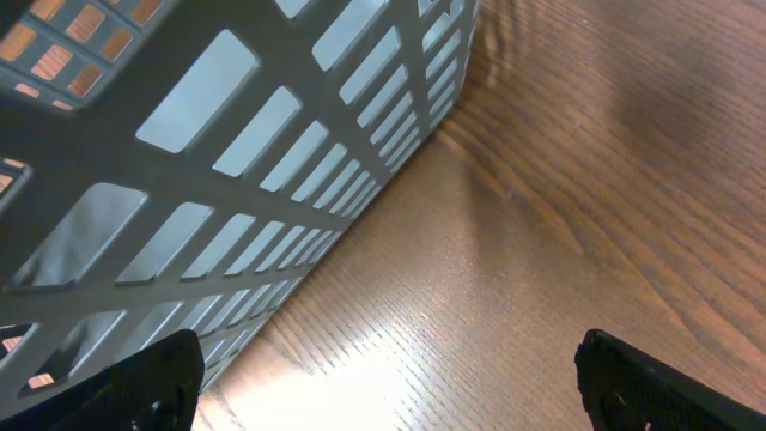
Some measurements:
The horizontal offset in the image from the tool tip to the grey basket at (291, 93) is 2.2 cm to the left.
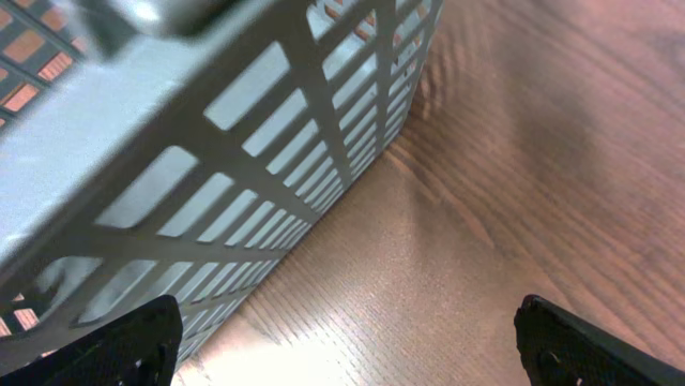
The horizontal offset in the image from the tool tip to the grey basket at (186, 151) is 3.8 cm to the left.
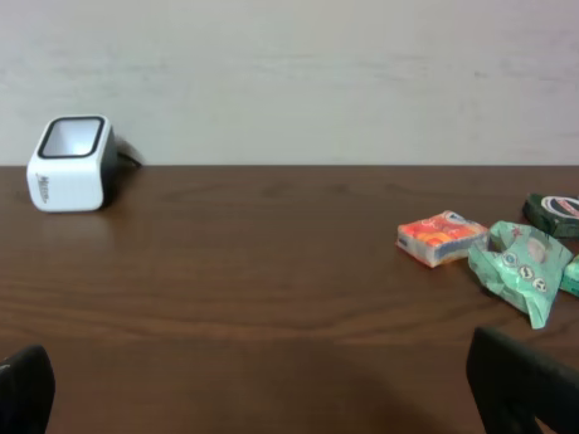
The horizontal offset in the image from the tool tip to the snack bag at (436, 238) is 17.7 cm to the right.
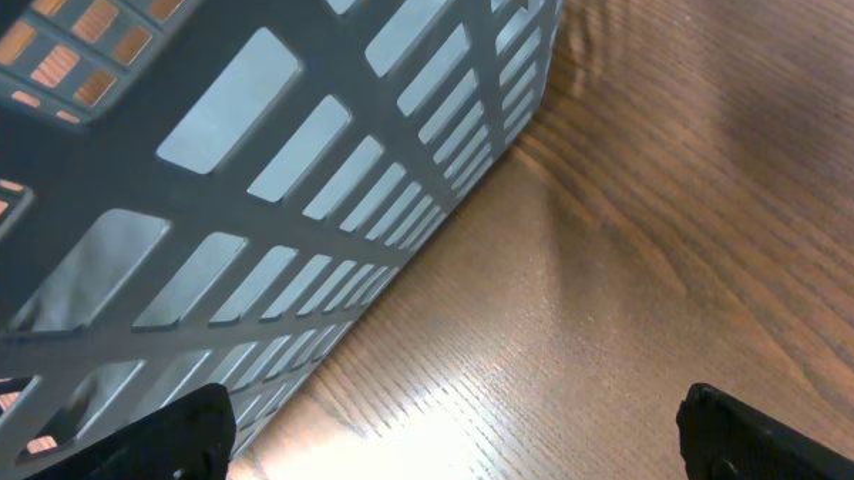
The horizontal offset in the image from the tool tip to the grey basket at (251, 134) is 3.4 cm to the left.
